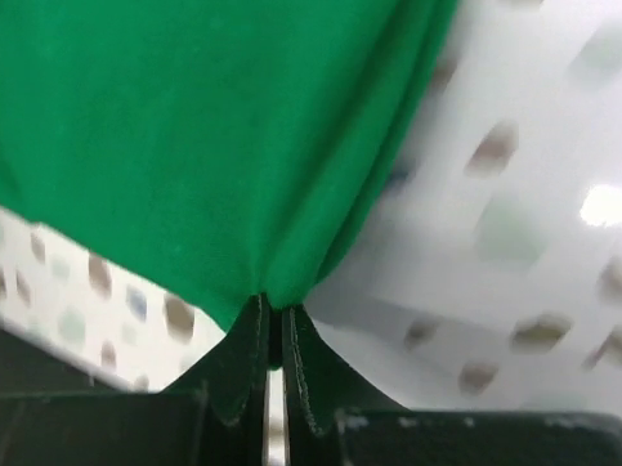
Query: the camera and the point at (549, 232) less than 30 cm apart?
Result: yes
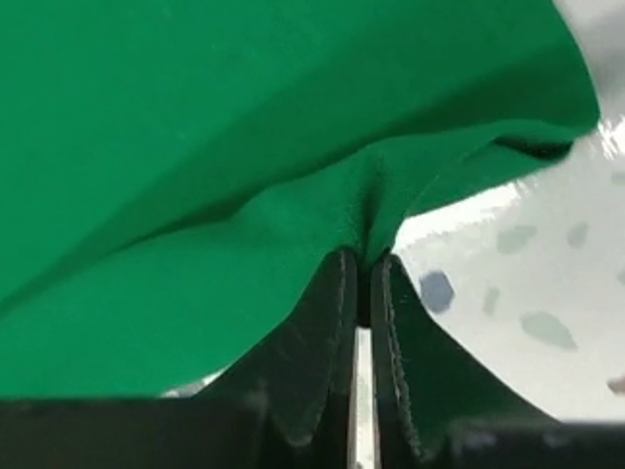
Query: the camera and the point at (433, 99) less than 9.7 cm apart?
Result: no
